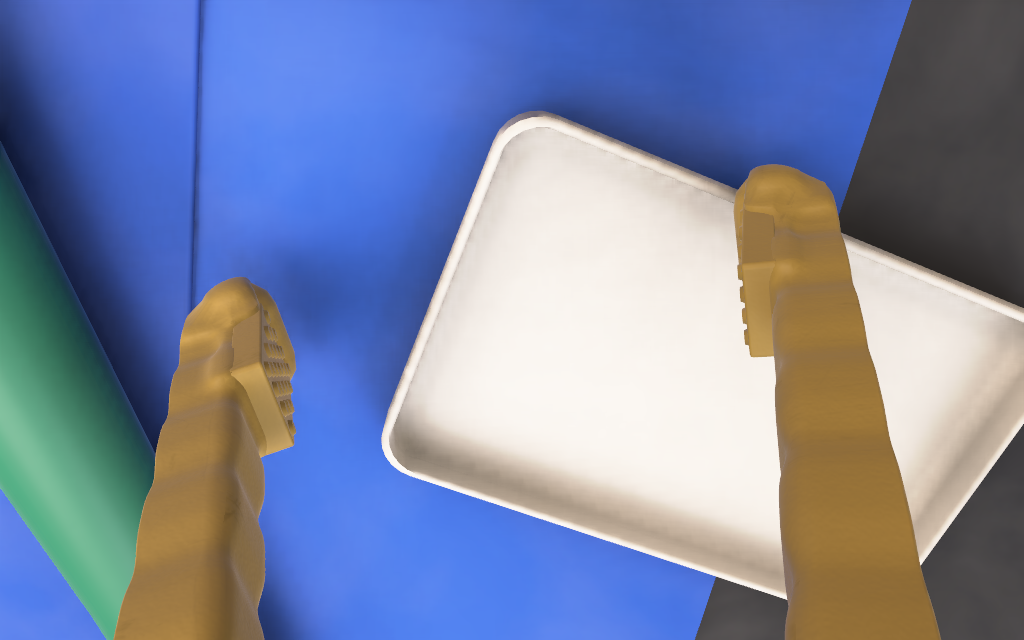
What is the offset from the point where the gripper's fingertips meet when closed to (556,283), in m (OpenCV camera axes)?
(0.012, 0.001, 0.014)

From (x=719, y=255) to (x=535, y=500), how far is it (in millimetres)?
75

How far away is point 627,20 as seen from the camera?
16.7cm

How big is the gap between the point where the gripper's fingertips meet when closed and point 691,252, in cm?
4.4

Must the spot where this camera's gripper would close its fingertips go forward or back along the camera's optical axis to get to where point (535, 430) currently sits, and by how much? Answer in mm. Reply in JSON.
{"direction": "forward", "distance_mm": 28}

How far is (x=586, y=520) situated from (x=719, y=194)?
87mm

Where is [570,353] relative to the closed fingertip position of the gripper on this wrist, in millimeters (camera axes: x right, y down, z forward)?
(16, 18, 20)

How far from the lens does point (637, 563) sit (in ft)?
0.723

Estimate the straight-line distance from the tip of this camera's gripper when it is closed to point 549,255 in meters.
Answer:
0.016

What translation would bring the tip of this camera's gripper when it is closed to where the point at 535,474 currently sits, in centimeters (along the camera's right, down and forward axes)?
(0.7, 4.9, 3.3)

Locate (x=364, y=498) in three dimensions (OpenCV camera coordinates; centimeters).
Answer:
(-3.9, 4.7, 21.1)

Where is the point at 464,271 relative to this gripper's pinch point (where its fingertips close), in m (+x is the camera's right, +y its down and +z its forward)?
(-0.009, -0.001, 0.012)

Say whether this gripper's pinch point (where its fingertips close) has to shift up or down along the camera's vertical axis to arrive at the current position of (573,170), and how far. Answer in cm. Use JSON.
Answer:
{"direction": "up", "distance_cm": 2.3}

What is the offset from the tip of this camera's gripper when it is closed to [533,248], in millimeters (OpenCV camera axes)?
(6, -7, 10)

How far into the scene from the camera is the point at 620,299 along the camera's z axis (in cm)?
18.9

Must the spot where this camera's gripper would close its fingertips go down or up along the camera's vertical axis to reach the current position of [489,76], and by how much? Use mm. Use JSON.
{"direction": "up", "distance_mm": 42}

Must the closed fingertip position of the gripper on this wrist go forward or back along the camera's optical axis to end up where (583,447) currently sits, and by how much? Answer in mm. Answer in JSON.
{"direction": "forward", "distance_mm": 30}

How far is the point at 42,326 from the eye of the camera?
0.162 metres

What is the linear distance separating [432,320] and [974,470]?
0.137 m

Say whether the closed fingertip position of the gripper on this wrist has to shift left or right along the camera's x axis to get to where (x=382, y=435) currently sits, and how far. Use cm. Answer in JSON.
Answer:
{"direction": "left", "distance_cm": 2.9}
